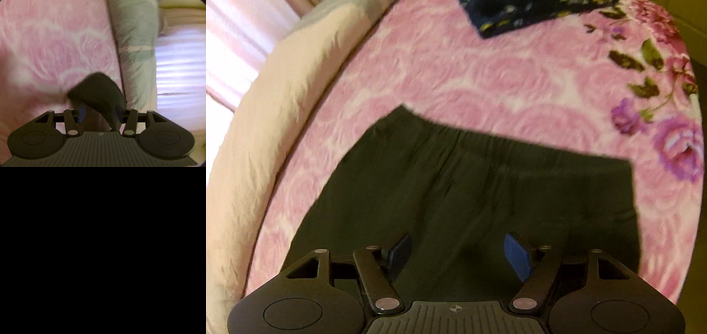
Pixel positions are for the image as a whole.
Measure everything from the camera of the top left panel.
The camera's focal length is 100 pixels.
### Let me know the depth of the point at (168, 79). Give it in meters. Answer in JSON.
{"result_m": 1.28}

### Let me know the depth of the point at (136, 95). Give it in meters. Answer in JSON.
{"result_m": 0.40}

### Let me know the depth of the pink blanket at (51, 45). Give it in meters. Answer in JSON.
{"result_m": 0.16}

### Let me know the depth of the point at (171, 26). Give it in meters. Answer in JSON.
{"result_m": 1.00}

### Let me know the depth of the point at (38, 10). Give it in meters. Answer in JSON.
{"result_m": 0.13}

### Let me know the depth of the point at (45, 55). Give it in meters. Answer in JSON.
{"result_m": 0.15}

